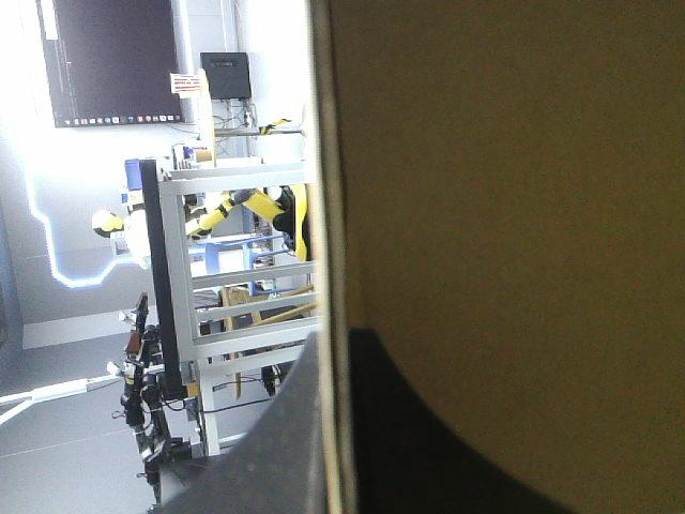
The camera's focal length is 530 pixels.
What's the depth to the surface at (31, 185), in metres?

Approximately 4.748 m.

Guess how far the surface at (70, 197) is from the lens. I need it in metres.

Approximately 4.851 m.

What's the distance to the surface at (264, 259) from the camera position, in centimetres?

Approximately 470.6 cm.

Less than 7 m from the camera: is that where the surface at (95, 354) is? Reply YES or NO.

YES.

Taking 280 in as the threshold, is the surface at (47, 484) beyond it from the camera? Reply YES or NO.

NO.

